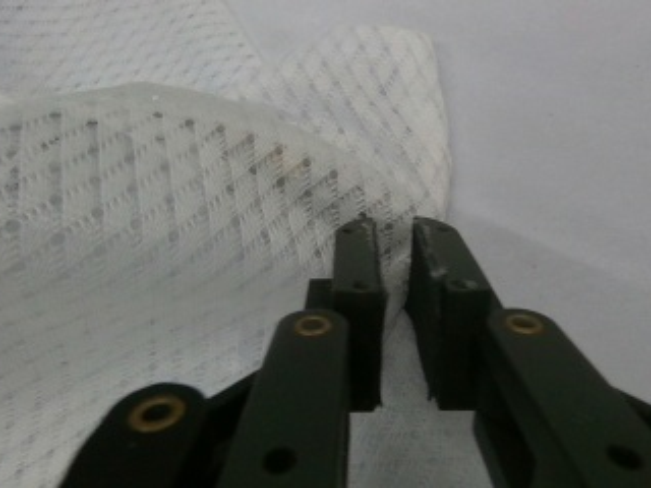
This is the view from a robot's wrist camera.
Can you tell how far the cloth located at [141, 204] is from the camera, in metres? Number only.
0.115
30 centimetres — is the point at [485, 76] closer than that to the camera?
Yes
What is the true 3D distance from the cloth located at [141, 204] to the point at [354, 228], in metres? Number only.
0.055
